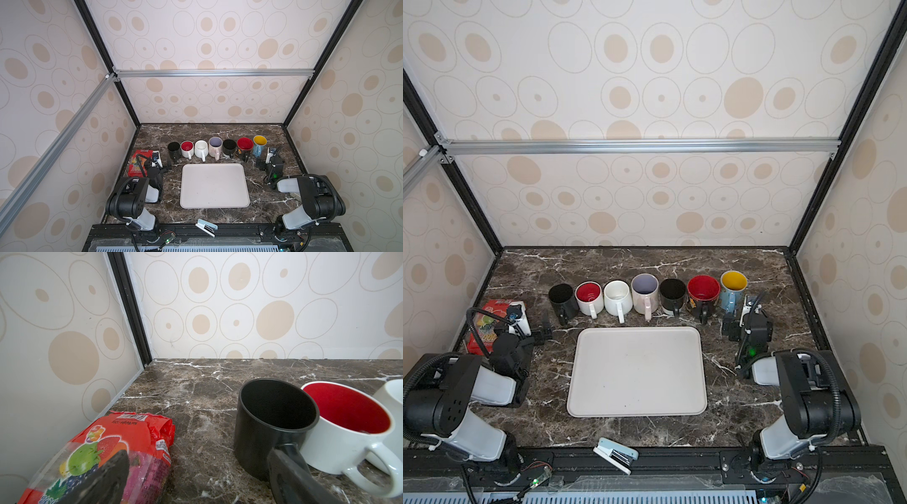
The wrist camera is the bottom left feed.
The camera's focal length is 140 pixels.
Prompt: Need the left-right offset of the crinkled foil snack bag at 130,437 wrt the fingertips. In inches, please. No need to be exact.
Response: left 3

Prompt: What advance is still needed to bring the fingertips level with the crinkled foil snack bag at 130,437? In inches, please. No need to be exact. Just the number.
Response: 3

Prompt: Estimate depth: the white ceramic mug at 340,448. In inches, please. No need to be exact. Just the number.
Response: 6

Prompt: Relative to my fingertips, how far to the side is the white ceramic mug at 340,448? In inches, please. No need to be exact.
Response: right 6

